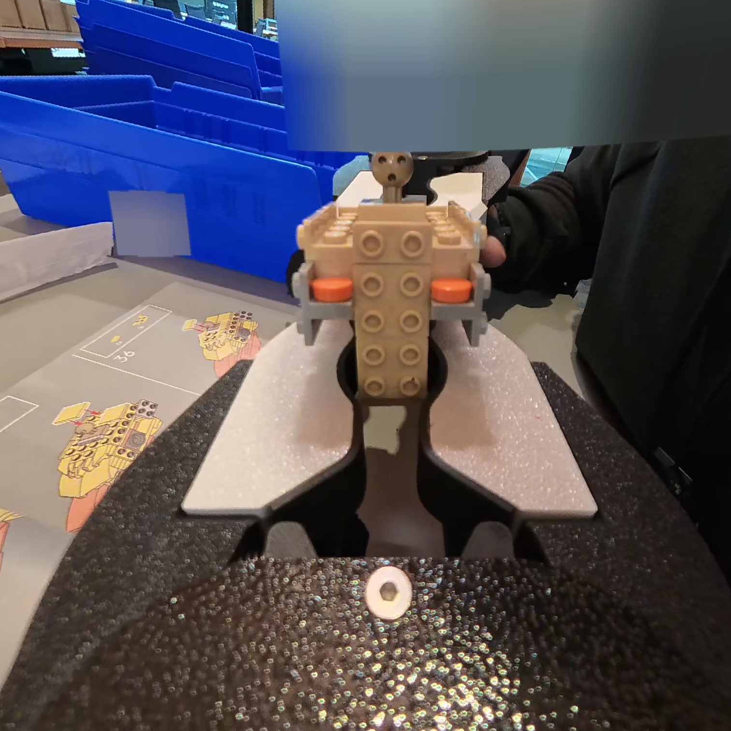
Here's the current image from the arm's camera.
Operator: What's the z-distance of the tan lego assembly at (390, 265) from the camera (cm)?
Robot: Around 8 cm
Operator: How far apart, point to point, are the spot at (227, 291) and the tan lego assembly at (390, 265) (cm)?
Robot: Around 27 cm
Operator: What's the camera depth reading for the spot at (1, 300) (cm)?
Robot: Around 27 cm
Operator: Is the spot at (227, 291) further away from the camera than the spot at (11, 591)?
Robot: Yes
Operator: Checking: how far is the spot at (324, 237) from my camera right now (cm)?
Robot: Around 8 cm
